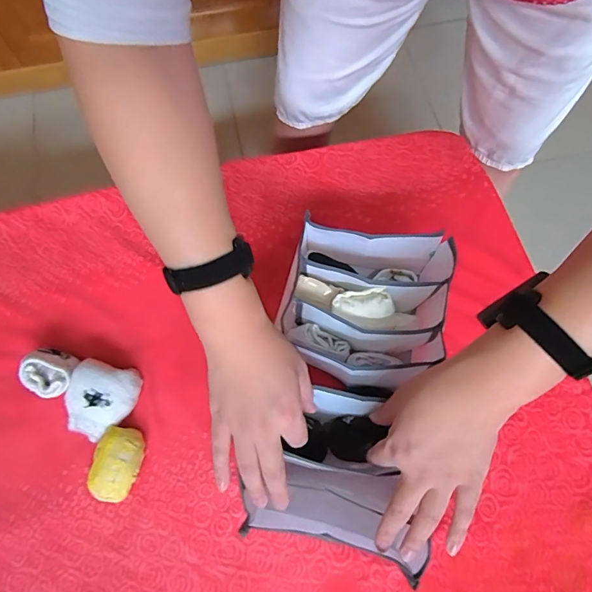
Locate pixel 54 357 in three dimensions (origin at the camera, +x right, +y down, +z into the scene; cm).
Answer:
(-29.7, 7.5, 51.0)

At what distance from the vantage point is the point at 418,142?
0.640m

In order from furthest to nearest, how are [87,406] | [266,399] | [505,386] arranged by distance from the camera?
[87,406] > [266,399] > [505,386]

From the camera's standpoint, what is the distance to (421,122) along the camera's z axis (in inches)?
53.25

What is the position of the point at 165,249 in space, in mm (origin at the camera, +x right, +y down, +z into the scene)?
(-101, -36, 320)

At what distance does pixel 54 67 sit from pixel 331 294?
1305 mm

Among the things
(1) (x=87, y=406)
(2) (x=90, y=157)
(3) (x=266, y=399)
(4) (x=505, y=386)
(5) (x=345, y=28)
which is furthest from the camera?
(2) (x=90, y=157)

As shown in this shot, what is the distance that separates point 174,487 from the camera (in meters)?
0.496

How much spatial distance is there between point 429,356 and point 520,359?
8.09 inches

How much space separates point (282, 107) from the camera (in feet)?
2.194

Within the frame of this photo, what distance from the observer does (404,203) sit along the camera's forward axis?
1.999ft

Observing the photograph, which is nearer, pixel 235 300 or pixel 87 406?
pixel 235 300

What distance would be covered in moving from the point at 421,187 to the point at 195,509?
1.742ft

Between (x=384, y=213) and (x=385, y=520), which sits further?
(x=384, y=213)

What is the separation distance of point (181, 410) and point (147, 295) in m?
0.165

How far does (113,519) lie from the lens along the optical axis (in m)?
0.490

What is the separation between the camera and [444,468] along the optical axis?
0.345 metres

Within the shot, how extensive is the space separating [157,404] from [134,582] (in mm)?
193

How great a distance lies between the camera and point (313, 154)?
63.6cm

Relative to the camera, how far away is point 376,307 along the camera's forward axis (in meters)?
0.465

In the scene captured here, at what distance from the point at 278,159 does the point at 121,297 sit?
0.306 m

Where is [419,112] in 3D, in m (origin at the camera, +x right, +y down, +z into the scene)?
(0.406, -0.603, 1.352)

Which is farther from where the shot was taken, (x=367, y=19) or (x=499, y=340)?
(x=367, y=19)
